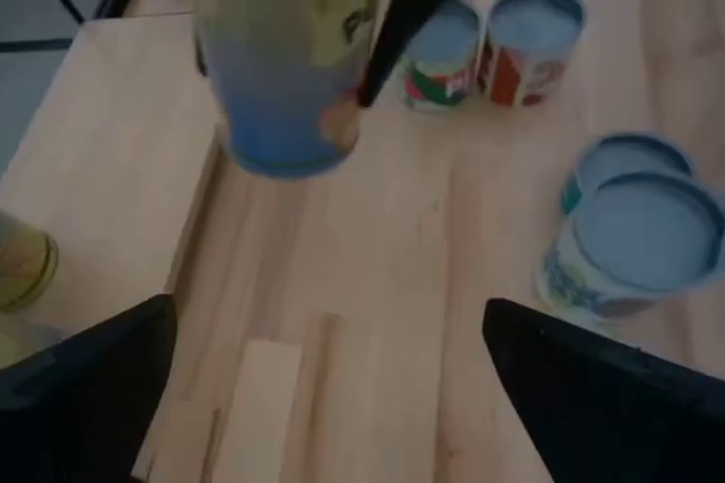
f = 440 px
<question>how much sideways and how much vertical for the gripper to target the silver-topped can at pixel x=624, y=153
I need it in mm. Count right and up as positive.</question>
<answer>200, 16</answer>
